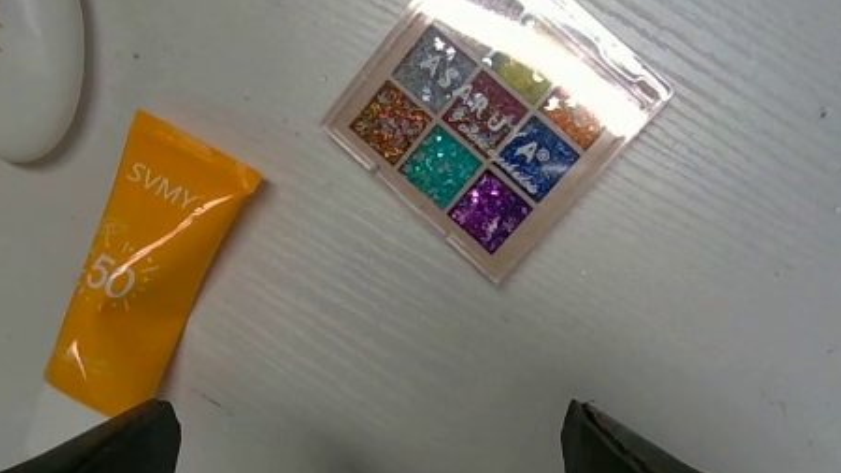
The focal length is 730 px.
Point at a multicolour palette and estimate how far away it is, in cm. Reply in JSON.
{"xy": [498, 101], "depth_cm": 20.7}
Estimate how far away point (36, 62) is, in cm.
21.4
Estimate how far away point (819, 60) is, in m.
0.192
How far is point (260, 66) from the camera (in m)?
0.220
